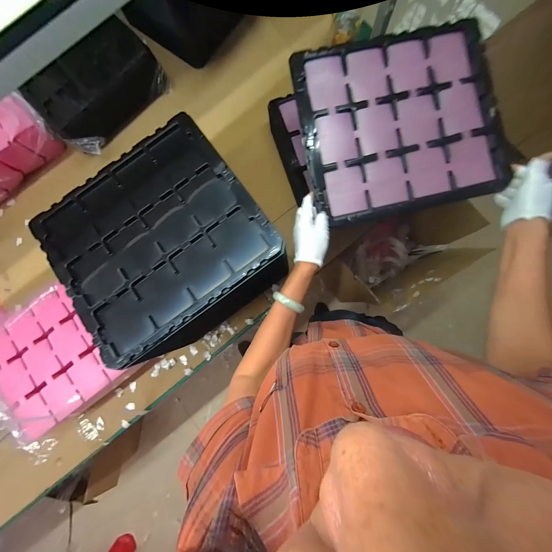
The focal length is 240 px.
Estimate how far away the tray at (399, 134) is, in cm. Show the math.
Edges: (302, 139), (496, 102)
Physical size ≈ 39.0 cm
Size in pixels = √((496 − 302)² + (139 − 102)²) = 197 px
Depth = focal length × physical size ÷ size in pixels = 240 × 39.0 ÷ 197 = 47.5 cm
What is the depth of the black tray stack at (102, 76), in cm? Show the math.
Edges: (49, 129), (148, 47)
Physical size ≈ 38.9 cm
Size in pixels = √((148 − 49)² + (129 − 47)²) = 129 px
Depth = focal length × physical size ÷ size in pixels = 240 × 38.9 ÷ 129 = 72.4 cm
